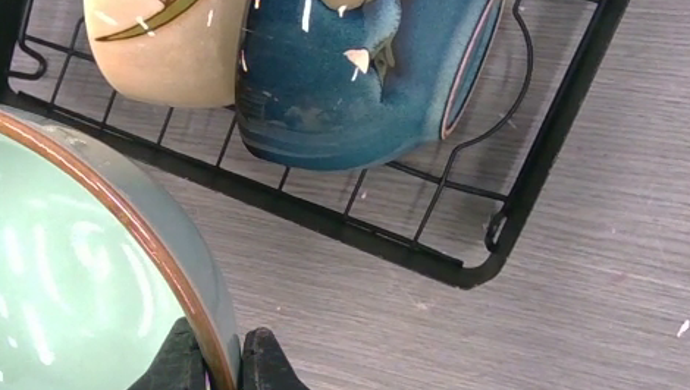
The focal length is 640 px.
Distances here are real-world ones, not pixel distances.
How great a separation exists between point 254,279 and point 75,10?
18.9cm

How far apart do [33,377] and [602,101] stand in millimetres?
268

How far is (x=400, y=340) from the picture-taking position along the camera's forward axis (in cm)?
33.6

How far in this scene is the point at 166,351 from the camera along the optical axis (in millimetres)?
113

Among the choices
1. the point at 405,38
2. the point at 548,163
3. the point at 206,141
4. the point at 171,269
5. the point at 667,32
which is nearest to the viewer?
the point at 171,269

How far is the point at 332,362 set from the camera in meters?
0.343

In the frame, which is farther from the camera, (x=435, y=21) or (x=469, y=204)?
(x=469, y=204)

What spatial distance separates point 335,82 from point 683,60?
0.177 m

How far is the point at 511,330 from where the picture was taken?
1.067ft

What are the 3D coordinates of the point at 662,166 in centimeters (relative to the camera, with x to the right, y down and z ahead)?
(13.9, -1.1, 31.1)

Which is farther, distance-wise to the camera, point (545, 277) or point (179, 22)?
point (545, 277)

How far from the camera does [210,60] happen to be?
0.800 ft

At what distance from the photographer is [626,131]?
1.027ft

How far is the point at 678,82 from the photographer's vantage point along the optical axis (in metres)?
0.309

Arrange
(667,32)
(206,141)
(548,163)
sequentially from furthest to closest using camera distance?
(206,141) > (667,32) > (548,163)

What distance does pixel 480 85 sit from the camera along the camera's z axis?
1.062 feet

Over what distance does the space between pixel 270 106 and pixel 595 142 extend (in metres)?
0.167

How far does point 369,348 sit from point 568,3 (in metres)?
0.189

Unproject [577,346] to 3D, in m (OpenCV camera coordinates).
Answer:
(0.110, 0.074, 0.320)

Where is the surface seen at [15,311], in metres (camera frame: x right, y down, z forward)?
(-0.087, 0.030, 0.155)

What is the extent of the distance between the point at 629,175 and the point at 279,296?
178mm

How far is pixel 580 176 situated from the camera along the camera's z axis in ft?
1.040
